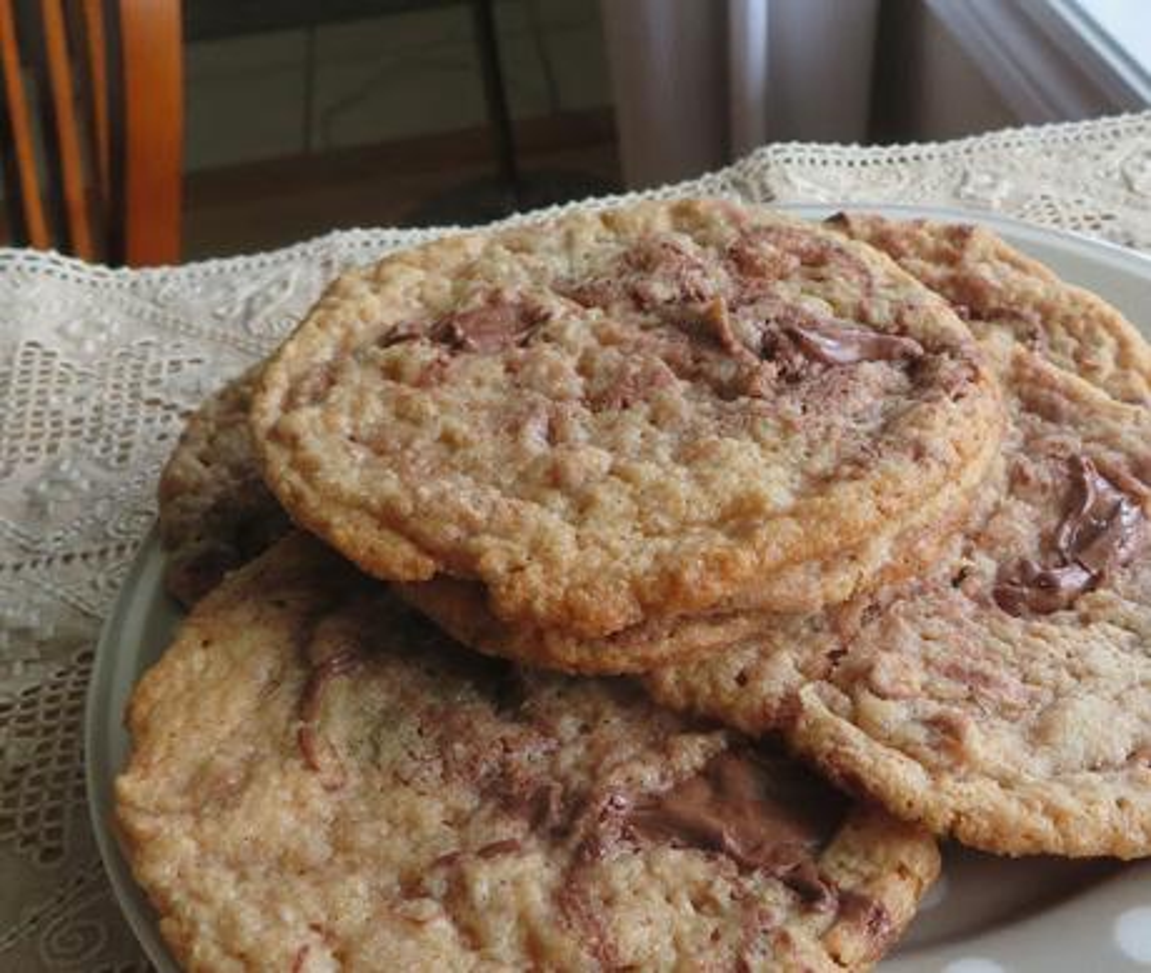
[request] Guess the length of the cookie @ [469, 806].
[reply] 10.1 cm
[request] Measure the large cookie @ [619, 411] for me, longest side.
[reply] 10.1 cm
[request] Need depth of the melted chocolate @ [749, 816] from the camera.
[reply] 29.3 cm
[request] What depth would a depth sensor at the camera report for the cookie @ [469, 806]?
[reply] 29.5 cm
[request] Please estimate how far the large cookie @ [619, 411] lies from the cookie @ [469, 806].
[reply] 5.9 cm
